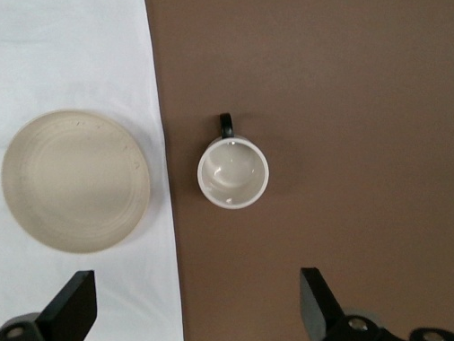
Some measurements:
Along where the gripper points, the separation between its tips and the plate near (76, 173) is 38.5 centimeters.
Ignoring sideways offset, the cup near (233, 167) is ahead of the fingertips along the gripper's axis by 37.9 centimeters.
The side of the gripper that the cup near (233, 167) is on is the right.
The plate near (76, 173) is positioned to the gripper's left.
